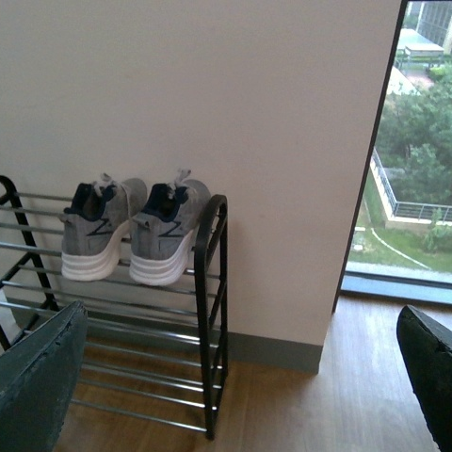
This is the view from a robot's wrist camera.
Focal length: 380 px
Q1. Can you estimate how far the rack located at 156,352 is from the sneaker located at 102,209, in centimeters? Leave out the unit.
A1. 58.5

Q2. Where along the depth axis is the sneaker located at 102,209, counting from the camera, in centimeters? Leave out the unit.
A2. 54.1

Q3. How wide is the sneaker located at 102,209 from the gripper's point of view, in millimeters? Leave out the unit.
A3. 94

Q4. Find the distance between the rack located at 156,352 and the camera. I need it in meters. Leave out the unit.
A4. 1.004

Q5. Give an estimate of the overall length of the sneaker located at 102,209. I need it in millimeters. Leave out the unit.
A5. 161

